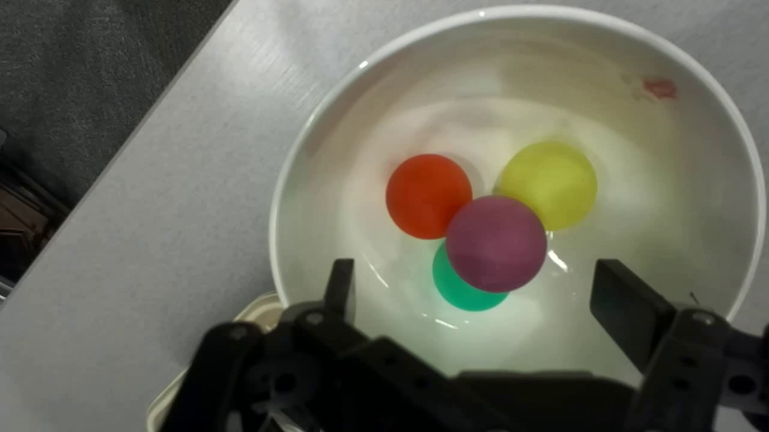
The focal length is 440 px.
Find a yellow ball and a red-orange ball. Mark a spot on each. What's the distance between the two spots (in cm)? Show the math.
Yellow ball: at (551, 185), depth ≈ 19.5 cm
Red-orange ball: at (428, 196), depth ≈ 20.1 cm
Gap across the image ≈ 5.4 cm
Depth gap = 20.1 - 19.5 = 0.6 cm
Distance = sqrt(gap across the image^2 + depth gap^2) = sqrt(5.4^2 + 0.6^2) = 5.4 cm
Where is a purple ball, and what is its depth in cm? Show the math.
Location: (496, 243)
Edge pixels: (461, 208), (532, 279)
Size in pixels = sqrt((532 - 461)^2 + (279 - 208)^2) = 100 px
Actual size ≈ 4.2 cm
Depth = focal length * actual size / size in pixels = 440 * 4.2 / 100 = 18.5 cm
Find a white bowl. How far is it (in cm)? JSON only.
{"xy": [667, 174], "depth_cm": 17.7}
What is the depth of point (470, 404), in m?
0.08
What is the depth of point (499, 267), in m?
0.18
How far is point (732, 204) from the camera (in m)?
0.16
